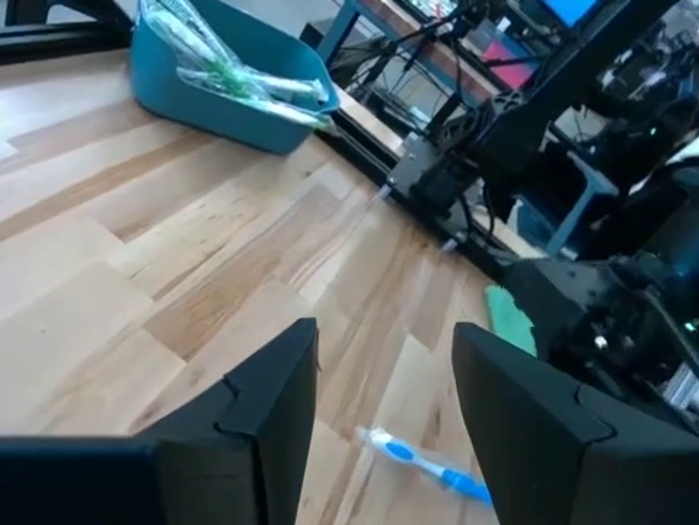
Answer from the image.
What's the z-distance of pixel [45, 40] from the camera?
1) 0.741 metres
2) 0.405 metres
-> 2)
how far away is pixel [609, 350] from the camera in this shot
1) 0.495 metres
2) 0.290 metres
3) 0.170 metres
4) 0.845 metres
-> 2)
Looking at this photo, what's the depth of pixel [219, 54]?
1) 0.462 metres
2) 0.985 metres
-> 1)
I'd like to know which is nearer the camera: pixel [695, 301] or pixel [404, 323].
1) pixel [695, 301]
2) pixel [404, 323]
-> 1)
